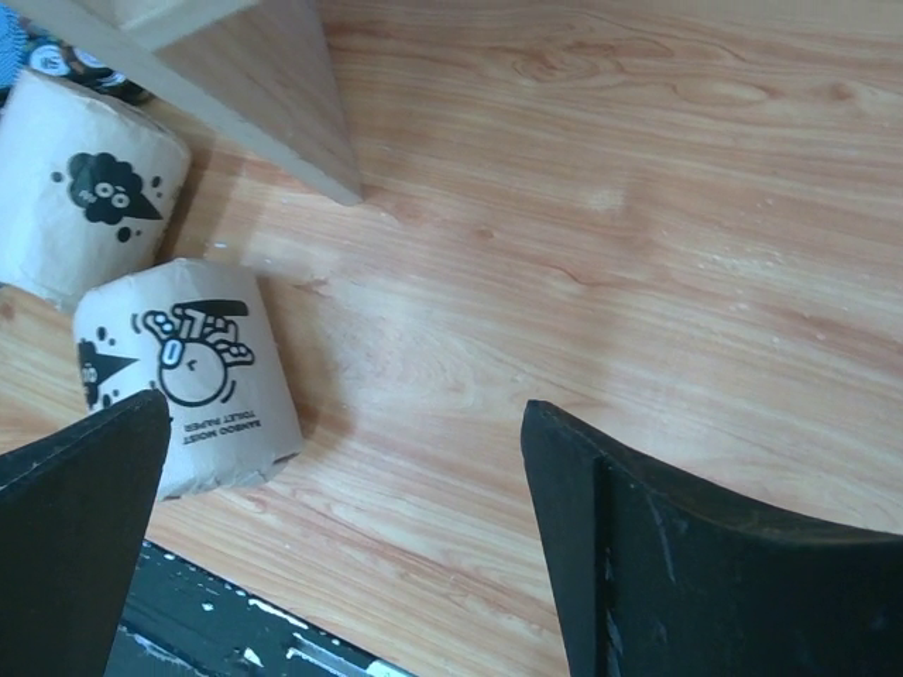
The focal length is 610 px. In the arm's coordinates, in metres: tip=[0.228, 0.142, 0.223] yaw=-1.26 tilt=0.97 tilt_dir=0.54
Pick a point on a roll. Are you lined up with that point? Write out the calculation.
Roll: pixel (58, 229)
Where the gripper would land if it went straight down: (475, 384)
Gap right in the image ≈ -0.217 m
Gap up in the image ≈ 0.089 m
Image right, in the arm's axes = (cos(yaw), sin(yaw)) = (cos(-1.26), sin(-1.26)) = (0.306, -0.952)
Image up, in the arm's axes = (-sin(yaw), cos(yaw)) = (0.952, 0.306)
Move = gap right × image right + gap up × image up = -0.217 × (0.306, -0.952) + 0.089 × (0.952, 0.306) = (0.018, 0.234) m
Target = tip + move = (0.228, 0.142) + (0.018, 0.234) = (0.246, 0.376) m
Distance to move = √(0.018² + 0.234²) = 0.235 m
Lined up (within 0.02 m)? 0.235 ≥ 0.02, so no
